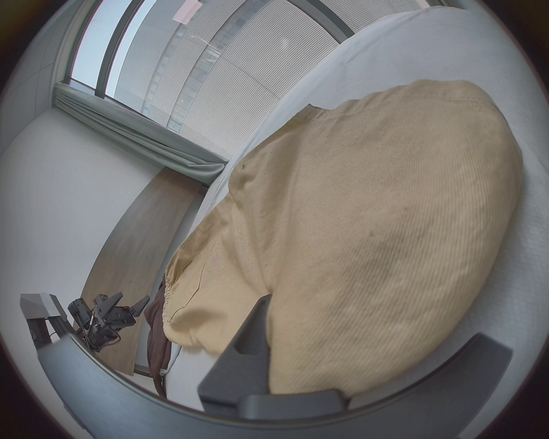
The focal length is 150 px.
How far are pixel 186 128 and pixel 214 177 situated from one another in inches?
19.56

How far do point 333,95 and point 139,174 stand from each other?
1.44 meters

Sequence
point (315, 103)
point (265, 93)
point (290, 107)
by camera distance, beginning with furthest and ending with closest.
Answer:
1. point (265, 93)
2. point (290, 107)
3. point (315, 103)

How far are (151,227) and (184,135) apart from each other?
821 millimetres

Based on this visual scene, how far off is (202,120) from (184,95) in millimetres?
259

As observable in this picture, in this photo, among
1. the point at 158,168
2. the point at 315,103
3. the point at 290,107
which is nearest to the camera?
the point at 315,103

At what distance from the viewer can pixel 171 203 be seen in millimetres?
1004

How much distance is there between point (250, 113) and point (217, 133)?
12.71 inches

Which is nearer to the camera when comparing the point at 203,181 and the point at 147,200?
the point at 147,200

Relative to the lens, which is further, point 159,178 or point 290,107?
point 159,178

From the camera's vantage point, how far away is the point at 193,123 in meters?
0.99

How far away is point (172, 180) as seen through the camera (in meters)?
1.10

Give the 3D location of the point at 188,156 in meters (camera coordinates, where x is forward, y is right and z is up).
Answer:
(1.043, -0.684, 0.509)

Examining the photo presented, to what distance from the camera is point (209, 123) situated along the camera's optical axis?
100.0 centimetres

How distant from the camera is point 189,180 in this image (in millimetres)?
1206

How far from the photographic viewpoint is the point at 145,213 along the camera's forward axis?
32.70 inches

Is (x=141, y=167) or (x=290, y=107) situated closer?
(x=290, y=107)

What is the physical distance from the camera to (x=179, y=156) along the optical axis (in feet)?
3.33

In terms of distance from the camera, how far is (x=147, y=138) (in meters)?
0.86

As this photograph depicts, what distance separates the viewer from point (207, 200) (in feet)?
2.73

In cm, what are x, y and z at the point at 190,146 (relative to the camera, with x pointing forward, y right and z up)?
(100.4, -66.1, 58.2)

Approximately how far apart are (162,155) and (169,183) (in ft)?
0.76

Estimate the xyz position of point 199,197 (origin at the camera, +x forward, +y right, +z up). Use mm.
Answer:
(1230, -663, 198)
